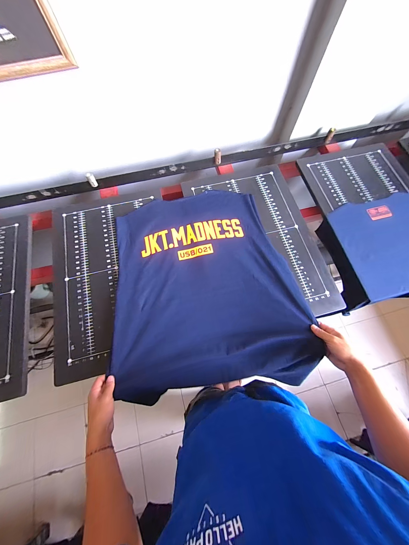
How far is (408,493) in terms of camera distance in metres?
0.219

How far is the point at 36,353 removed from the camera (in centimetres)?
148.5

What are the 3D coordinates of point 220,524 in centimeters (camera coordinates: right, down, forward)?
(1.7, 25.7, 20.7)

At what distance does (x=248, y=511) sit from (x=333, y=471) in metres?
0.107

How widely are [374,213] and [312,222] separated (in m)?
0.221

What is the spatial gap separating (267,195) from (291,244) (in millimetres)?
223

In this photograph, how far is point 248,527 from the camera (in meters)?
0.199

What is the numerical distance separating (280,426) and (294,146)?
98.0 centimetres

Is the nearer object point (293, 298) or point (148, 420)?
point (293, 298)

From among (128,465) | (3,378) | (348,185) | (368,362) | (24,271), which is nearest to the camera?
(3,378)

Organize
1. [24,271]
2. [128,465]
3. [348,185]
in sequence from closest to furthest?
[24,271] < [348,185] < [128,465]

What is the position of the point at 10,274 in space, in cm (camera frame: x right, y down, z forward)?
(-66.8, 0.7, 69.8)

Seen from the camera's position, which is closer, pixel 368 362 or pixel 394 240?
pixel 394 240

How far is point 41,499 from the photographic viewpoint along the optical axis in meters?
1.239

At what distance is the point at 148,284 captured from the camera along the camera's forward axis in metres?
0.657

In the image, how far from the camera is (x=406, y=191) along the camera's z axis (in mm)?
793

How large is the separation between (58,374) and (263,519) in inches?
23.75

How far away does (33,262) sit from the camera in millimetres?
752

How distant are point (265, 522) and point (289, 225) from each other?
72.5cm

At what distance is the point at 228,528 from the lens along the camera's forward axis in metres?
0.202

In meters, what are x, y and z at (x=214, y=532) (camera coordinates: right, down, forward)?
(0.010, 0.258, 0.201)

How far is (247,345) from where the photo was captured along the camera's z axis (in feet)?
1.901

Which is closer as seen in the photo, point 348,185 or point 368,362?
point 348,185
